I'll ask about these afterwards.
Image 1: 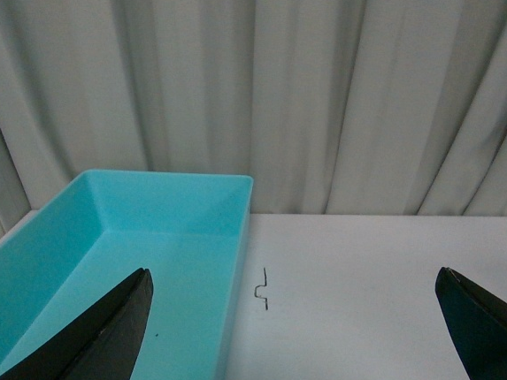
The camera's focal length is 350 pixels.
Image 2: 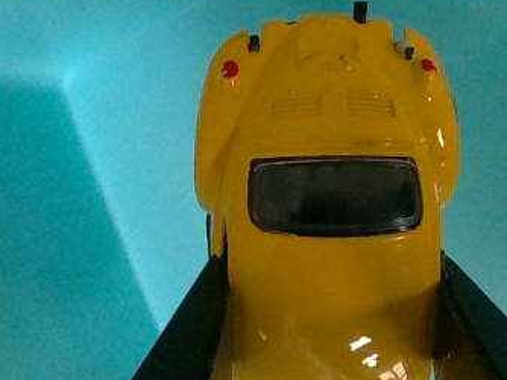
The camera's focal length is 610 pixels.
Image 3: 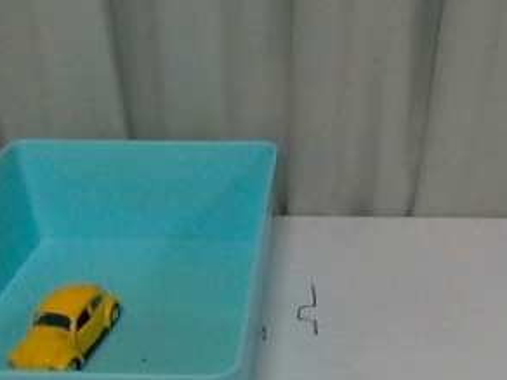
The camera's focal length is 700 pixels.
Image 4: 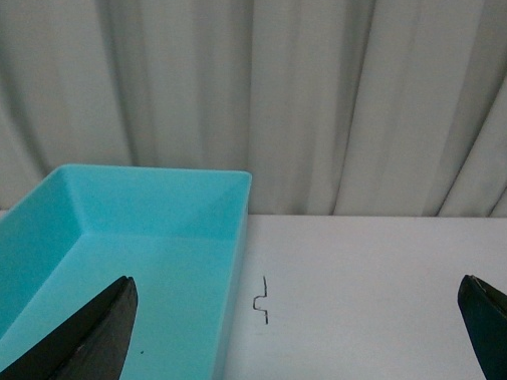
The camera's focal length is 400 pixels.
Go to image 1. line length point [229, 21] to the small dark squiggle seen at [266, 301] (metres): 0.345
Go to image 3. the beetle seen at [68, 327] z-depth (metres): 0.474
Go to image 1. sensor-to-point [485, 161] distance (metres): 0.526
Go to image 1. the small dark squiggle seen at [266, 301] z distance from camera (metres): 0.427
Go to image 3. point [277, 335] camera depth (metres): 0.524
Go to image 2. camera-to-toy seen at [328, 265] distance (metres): 0.087
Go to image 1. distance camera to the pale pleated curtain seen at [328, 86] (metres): 0.466
